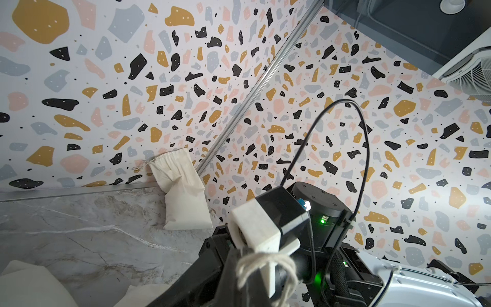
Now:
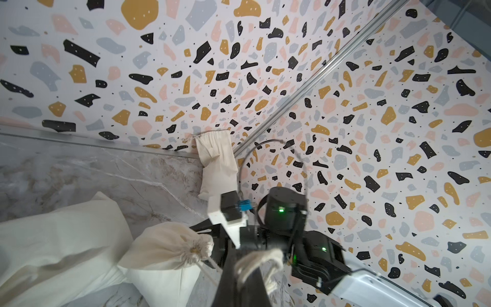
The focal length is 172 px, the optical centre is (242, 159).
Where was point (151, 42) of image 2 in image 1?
[67, 58]
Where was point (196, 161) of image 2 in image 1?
[155, 190]
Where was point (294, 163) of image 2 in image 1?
[260, 166]
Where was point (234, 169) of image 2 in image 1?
[200, 187]
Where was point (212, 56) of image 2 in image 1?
[150, 70]
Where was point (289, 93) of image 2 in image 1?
[240, 100]
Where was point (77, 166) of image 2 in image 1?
out of view
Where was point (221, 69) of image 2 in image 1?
[163, 83]
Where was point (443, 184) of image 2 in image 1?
[384, 153]
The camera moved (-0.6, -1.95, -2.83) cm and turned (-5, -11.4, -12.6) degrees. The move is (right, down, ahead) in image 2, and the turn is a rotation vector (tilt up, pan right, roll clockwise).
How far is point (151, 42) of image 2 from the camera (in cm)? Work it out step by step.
Match in image 1: (67, 58)
Lens distortion: small, but non-square pixels can throw off triangulation
Depth ≈ 36.9 cm
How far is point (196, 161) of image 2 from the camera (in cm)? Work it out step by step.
Match in image 1: (155, 190)
Lens distortion: small
Corrected for the turn = (155, 190) rotated by (5, 11.4, 12.6) degrees = (192, 159)
Shift in x = 192 - 196 = -4 px, too small to triangulate
Depth ≈ 72.6 cm
